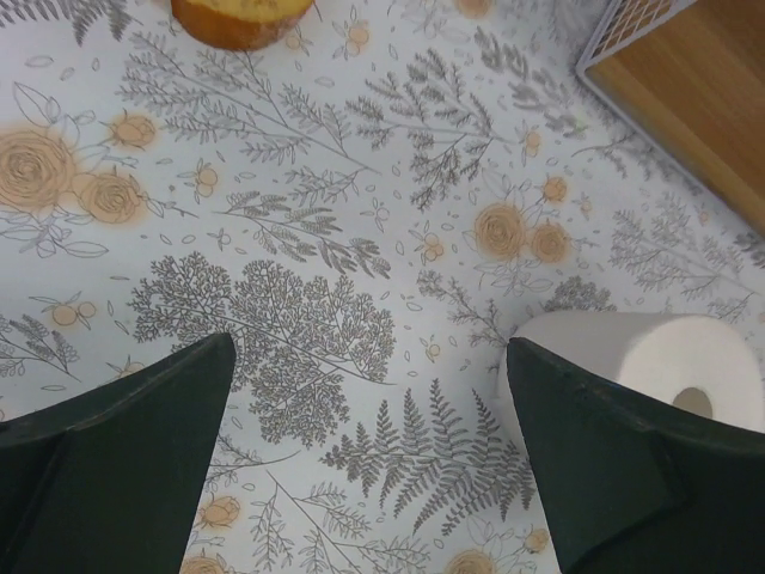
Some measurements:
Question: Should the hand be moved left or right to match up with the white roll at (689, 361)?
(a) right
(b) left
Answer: (a) right

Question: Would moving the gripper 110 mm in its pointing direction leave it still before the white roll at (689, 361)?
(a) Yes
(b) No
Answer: (b) No

